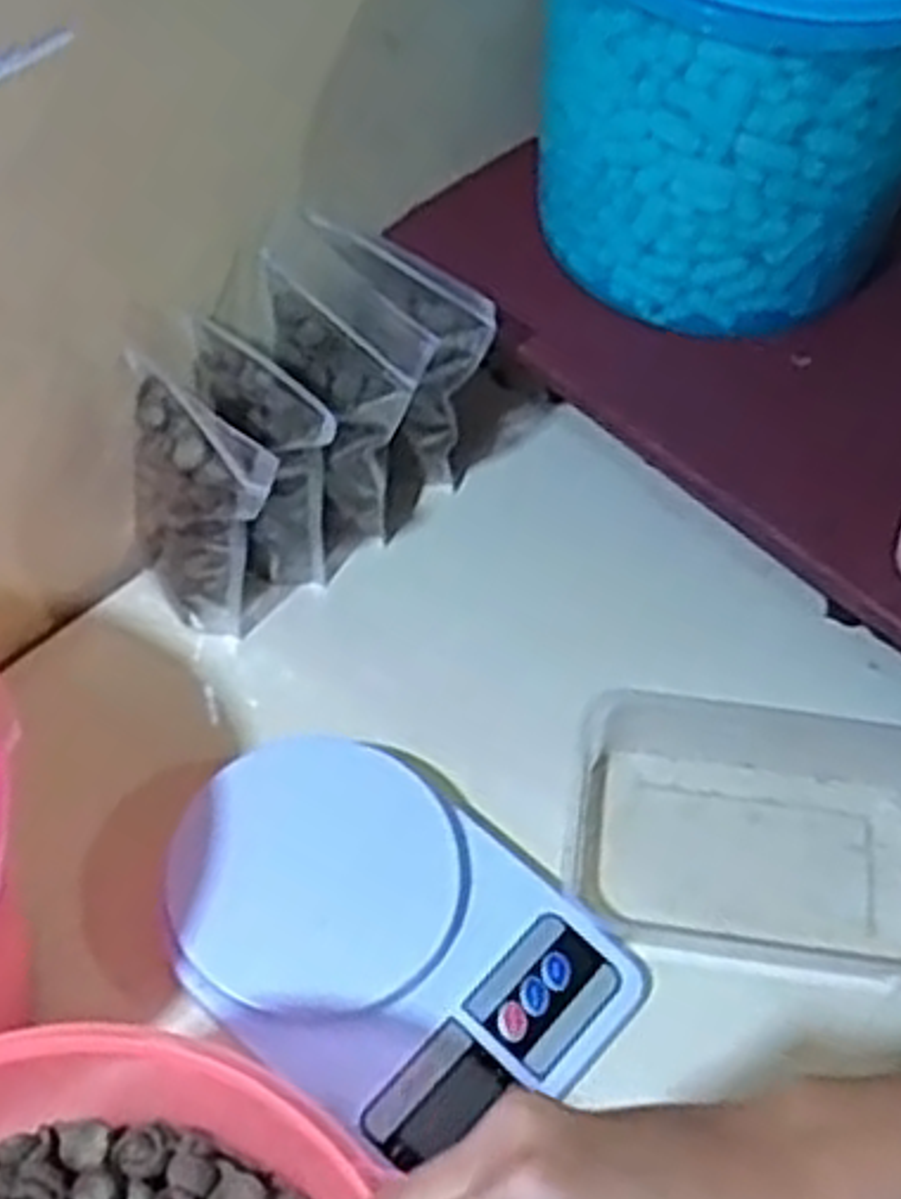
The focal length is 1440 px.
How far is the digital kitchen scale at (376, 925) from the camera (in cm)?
61.3
